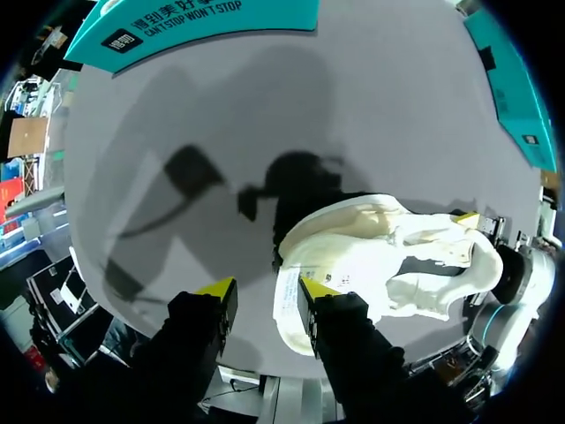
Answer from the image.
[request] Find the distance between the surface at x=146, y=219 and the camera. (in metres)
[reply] 0.235
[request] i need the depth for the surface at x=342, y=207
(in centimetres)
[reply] 17.8
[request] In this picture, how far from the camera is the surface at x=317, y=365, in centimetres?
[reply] 27.5
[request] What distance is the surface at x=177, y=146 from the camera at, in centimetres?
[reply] 20.4
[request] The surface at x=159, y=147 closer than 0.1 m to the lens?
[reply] nope
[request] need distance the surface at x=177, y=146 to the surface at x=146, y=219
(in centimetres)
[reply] 12.3
